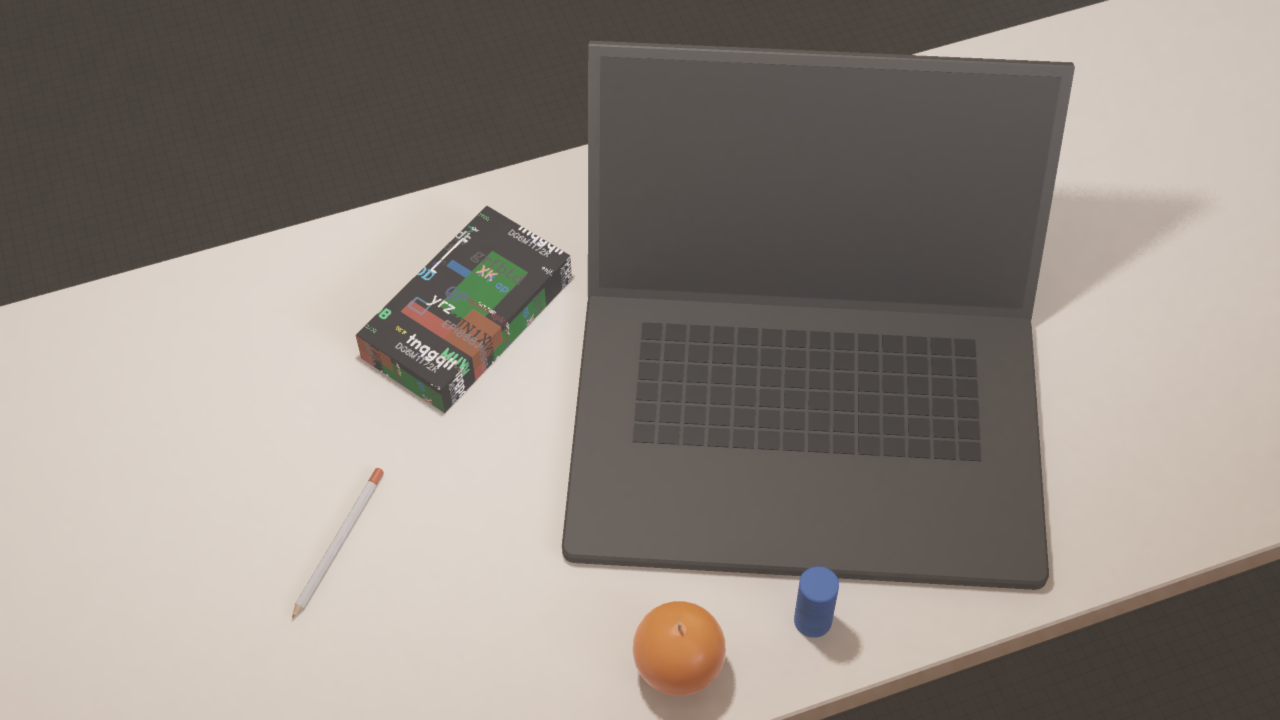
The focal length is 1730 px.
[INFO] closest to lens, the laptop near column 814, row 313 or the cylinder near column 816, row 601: the cylinder
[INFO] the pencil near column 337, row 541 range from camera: 4 ft
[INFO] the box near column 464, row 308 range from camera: 4 ft
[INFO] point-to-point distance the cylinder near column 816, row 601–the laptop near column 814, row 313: 1 ft
